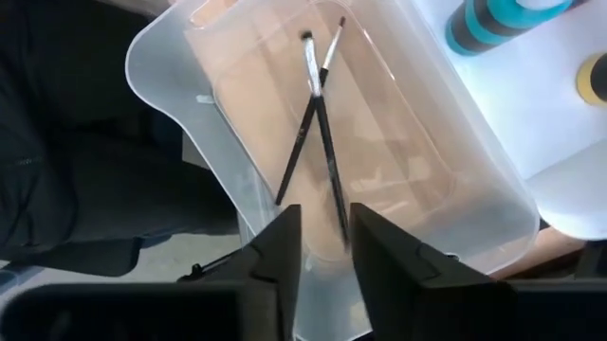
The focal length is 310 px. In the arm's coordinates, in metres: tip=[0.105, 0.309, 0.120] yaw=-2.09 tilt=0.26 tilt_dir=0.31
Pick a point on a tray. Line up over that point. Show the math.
Tray: at (171, 70)
Where the gripper would land: (348, 164)
Offset right in the image ~ -0.105 m
Offset up in the image ~ 0.063 m
Image right, in the arm's axes = (cos(yaw), sin(yaw)) = (cos(-2.09), sin(-2.09)) = (-0.496, -0.868)
Image up, in the arm's axes = (-sin(yaw), cos(yaw)) = (0.868, -0.496)
Move = offset right * image right + offset up * image up = -0.105 * (-0.496, -0.868) + 0.063 * (0.868, -0.496) = (0.107, 0.060) m
Goal = tip + move = (0.105, 0.309) + (0.107, 0.060) = (0.212, 0.369) m
Distance to move = sqrt(0.107**2 + 0.060**2) = 0.123 m
Lined up already (within 0.02 m)? 0.123 >= 0.02, so no
